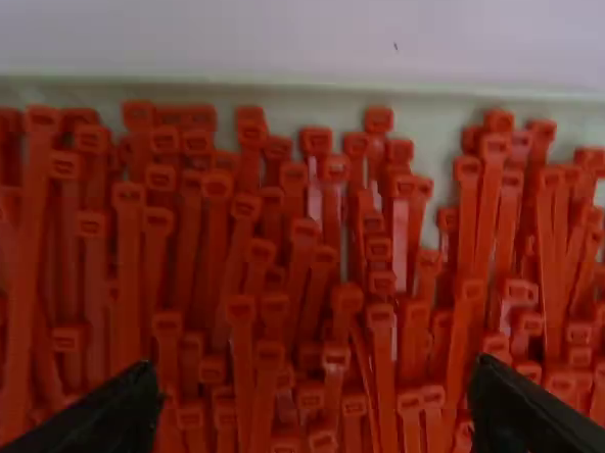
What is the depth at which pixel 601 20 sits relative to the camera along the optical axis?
0.489 ft

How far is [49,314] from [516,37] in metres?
0.19

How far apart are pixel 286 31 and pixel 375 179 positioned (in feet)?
0.19

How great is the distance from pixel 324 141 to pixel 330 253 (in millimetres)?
37

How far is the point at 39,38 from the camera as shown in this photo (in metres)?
0.13

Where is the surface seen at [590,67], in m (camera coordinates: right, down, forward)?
(0.111, -0.061, 0.150)

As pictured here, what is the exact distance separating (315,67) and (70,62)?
7.8 centimetres

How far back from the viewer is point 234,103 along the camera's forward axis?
0.430 feet

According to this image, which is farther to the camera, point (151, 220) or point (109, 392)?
point (151, 220)

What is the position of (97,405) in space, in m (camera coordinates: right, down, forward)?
(-0.036, 0.032, 0.070)

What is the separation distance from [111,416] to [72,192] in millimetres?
74

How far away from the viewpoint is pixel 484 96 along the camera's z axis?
0.448 ft

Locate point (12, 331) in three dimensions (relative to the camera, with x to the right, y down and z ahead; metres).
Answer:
(-0.087, 0.031, 0.120)

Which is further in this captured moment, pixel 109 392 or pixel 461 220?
pixel 461 220

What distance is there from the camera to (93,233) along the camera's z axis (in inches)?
4.78

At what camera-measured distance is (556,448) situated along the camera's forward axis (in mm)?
61

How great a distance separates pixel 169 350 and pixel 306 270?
0.166ft

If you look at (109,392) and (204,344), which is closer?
(109,392)

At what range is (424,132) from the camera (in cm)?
14.1

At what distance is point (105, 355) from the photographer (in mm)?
128

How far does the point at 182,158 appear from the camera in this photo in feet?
0.41
